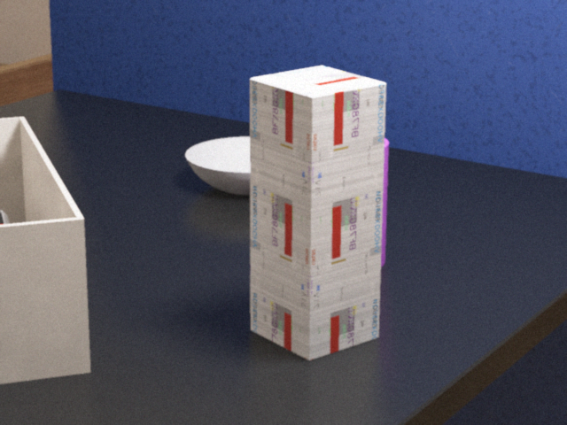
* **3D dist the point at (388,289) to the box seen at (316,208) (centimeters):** 20.0
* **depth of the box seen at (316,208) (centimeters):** 101.0
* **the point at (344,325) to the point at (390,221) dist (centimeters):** 31.0
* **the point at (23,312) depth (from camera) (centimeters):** 99.5
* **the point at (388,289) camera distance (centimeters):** 118.6
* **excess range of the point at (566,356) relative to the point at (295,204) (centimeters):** 53.2
